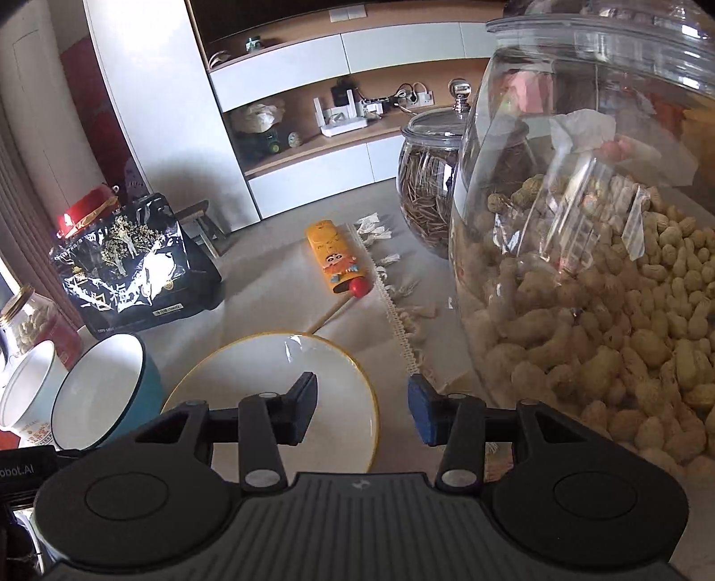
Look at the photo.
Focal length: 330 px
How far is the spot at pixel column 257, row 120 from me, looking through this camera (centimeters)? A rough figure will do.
Its depth is about 134 cm.
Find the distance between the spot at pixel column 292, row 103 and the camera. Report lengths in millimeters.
I'd say 1440 mm.
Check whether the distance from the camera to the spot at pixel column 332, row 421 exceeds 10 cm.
Yes.
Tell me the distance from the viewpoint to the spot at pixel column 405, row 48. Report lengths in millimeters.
Somewhere near 1169 mm.
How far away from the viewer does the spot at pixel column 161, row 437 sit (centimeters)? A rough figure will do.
It's 7 cm away.
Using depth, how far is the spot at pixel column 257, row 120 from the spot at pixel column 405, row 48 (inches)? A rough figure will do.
They're about 30 in apart.
